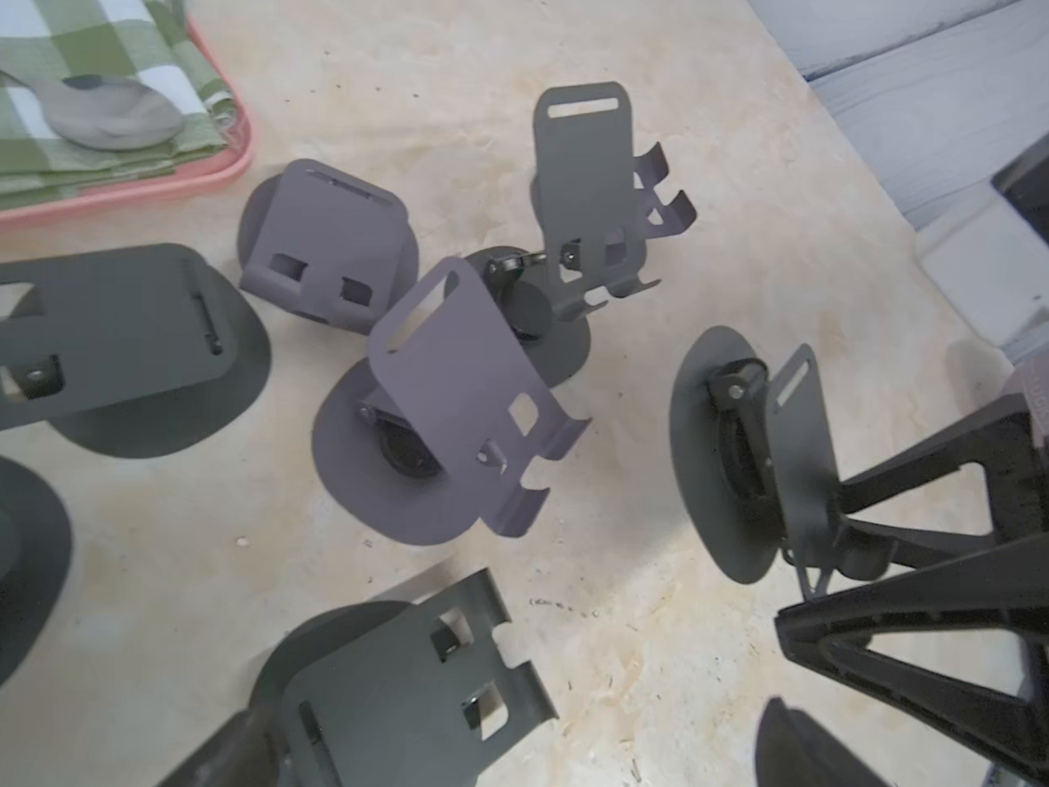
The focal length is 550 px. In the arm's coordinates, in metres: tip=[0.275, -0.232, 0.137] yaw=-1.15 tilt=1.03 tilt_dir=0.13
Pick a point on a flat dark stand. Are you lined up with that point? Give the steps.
Flat dark stand: pixel (87, 335)
Spot straight below the gripper: (367, 730)
Offset right in the picture: about -0.110 m
Offset up in the picture: about 0.112 m
Picture right, in the arm's axes = (cos(yaw), sin(yaw)) = (cos(-1.15), sin(-1.15)) = (0.408, -0.913)
Picture up, in the arm's axes = (-sin(yaw), cos(yaw)) = (0.913, 0.408)
Move = offset right * picture right + offset up * picture up = -0.110 * (0.408, -0.913) + 0.112 * (0.913, 0.408) = (0.057, 0.146) m
Target = tip + move = (0.275, -0.232) + (0.057, 0.146) = (0.332, -0.086) m
Distance to move = sqrt(0.057^2 + 0.146^2) = 0.157 m
Lined up (within 0.02 m)? 0.157 >= 0.02, so no
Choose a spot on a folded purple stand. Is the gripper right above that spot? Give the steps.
Folded purple stand: pixel (325, 250)
Spot straight below the gripper: (367, 730)
Offset right in the picture: about -0.039 m
Offset up in the picture: about 0.174 m
Picture right, in the arm's axes = (cos(yaw), sin(yaw)) = (cos(-1.15), sin(-1.15)) = (0.408, -0.913)
Picture up, in the arm's axes = (-sin(yaw), cos(yaw)) = (0.913, 0.408)
Move = offset right * picture right + offset up * picture up = -0.039 * (0.408, -0.913) + 0.174 * (0.913, 0.408) = (0.143, 0.107) m
Target = tip + move = (0.275, -0.232) + (0.143, 0.107) = (0.418, -0.125) m
Distance to move = sqrt(0.143^2 + 0.107^2) = 0.179 m
Lined up (within 0.02 m)? 0.179 >= 0.02, so no
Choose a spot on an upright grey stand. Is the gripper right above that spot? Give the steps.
Upright grey stand: pixel (584, 181)
Spot straight below the gripper: (367, 730)
Offset right in the picture: about 0.053 m
Offset up in the picture: about 0.188 m
Picture right, in the arm's axes = (cos(yaw), sin(yaw)) = (cos(-1.15), sin(-1.15)) = (0.408, -0.913)
Picture up, in the arm's axes = (-sin(yaw), cos(yaw)) = (0.913, 0.408)
Move = offset right * picture right + offset up * picture up = 0.053 * (0.408, -0.913) + 0.188 * (0.913, 0.408) = (0.193, 0.028) m
Target = tip + move = (0.275, -0.232) + (0.193, 0.028) = (0.468, -0.204) m
Distance to move = sqrt(0.193^2 + 0.028^2) = 0.195 m
Lined up (within 0.02 m)? 0.195 >= 0.02, so no
